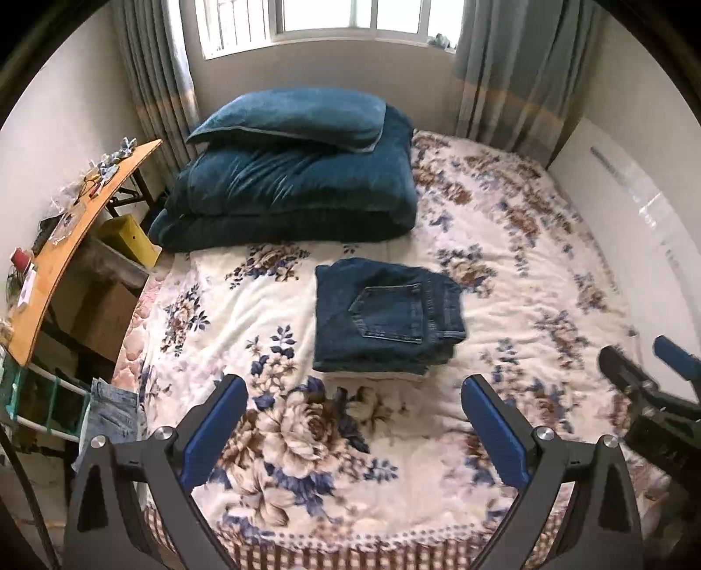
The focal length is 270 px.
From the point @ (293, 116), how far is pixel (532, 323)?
approx. 90.9cm
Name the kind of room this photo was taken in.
A bedroom
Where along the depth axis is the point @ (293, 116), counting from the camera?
approx. 67.0cm
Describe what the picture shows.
Dark gripper arms with blue pads reach over a bed with a floral sheet, where folded jeans lie in front of a stack of dark teal bedding, with a cluttered wooden desk to the left and a curtained window behind.
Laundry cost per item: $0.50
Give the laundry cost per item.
$0.50
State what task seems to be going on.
The robot seems to be folding or handling a pair of jeans.
